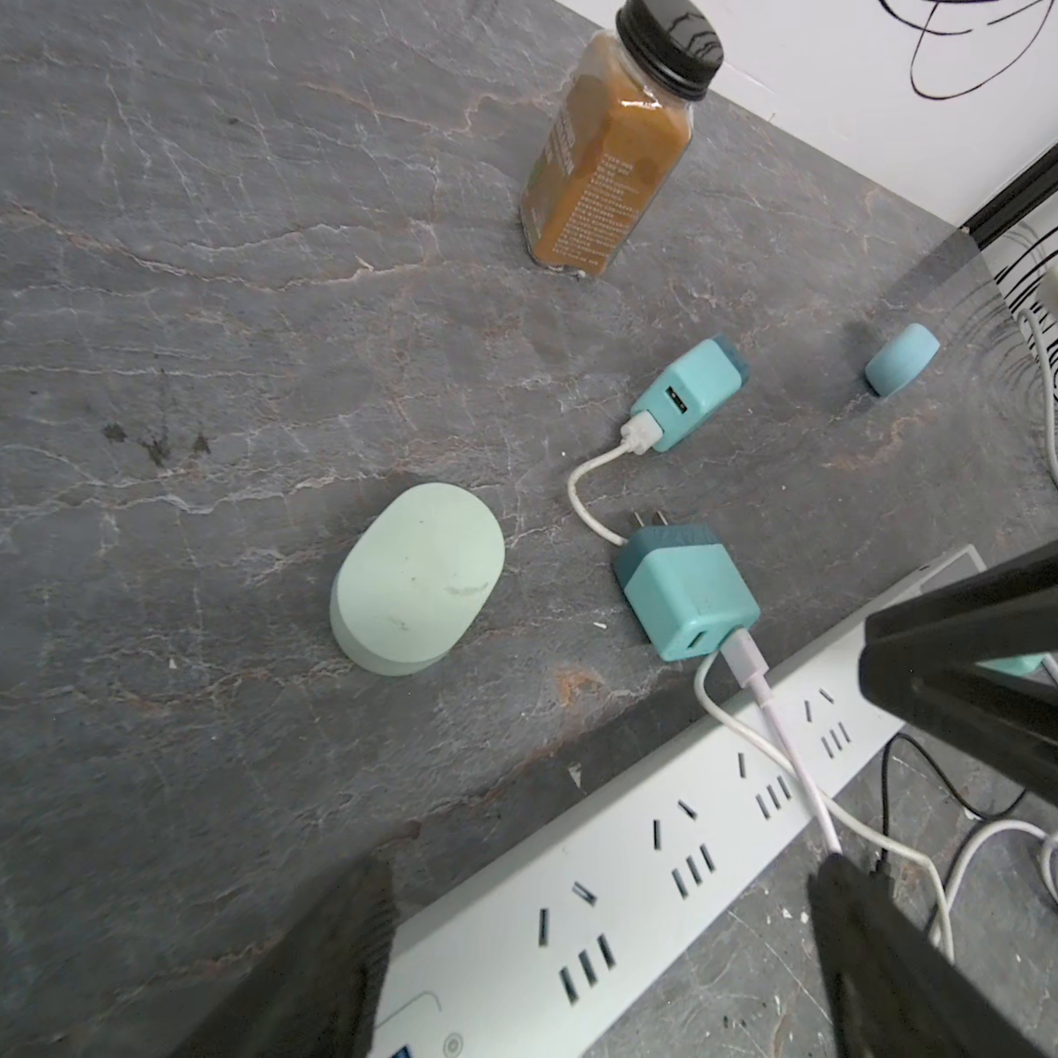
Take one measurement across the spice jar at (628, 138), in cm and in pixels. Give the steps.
Actual span ≈ 5.4 cm
Endpoints: (561, 109), (678, 159)
Span in the image = √((678 - 561)² + (159 - 109)²) = 127 px
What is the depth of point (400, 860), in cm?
16.8
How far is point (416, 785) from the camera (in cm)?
17.8
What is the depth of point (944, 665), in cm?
15.8
